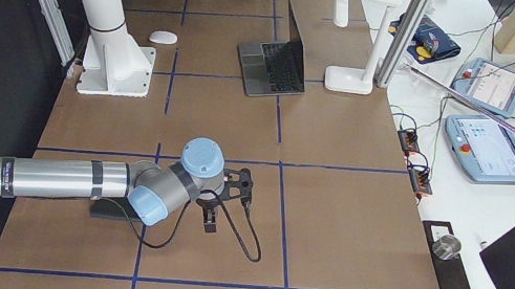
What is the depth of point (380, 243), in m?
1.078
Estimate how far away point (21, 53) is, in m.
1.300
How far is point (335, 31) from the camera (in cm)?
163.4
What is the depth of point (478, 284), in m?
1.114
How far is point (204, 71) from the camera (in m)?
1.484
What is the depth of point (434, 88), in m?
1.566
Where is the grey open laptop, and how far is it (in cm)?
(278, 67), 149.5 cm
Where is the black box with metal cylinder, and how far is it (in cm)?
(445, 246), 108.3 cm
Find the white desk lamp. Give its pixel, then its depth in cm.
(341, 80), 143.4 cm
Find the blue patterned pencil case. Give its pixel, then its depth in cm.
(431, 43), 170.9 cm
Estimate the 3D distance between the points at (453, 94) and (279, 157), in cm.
84.4
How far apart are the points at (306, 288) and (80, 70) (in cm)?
110.8
